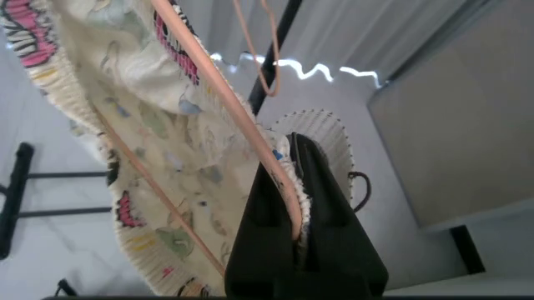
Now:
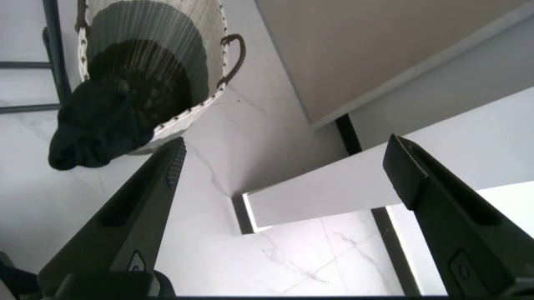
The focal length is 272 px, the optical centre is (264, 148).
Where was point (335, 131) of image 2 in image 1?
[450, 239]
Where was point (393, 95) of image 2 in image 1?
[526, 215]
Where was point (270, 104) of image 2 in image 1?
[379, 205]
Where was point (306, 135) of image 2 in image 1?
[416, 239]
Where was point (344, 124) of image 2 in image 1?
[460, 235]
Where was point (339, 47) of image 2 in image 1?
[456, 158]
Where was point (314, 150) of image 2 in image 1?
[425, 257]
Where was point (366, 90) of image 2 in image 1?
[489, 206]
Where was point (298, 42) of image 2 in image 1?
[410, 147]
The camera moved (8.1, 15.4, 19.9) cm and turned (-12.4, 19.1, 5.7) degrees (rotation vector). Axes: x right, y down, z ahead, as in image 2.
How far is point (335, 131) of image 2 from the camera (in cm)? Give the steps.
In image 1: (450, 239)
Lens distortion: small
Corrected for the turn = (450, 239) rotated by (12.4, -19.1, -5.7) degrees = (338, 157)
Shift in y = 157 - 131 = 26 px
Pixels from centre = 157 - 148 = 9 px
Depth = (focal length * move down - pixels from centre * move ahead) / shift = (272 * 15.4 - 9 * 19.9) / 26 = (4188.8 - 179.1) / 26 = 4009.7 / 26 = 154.2 cm
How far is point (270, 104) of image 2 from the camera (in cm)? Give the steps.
In image 1: (379, 205)
Lens distortion: small
Corrected for the turn = (379, 205) rotated by (12.4, -19.1, -5.7) degrees = (283, 137)
Shift in y = 137 - 104 = 33 px
Pixels from centre = 137 - 148 = -11 px
Depth = (focal length * move down - pixels from centre * move ahead) / shift = (272 * 15.4 - (-11) * 19.9) / 33 = (4188.8 - (-218.9)) / 33 = 4407.7 / 33 = 133.6 cm
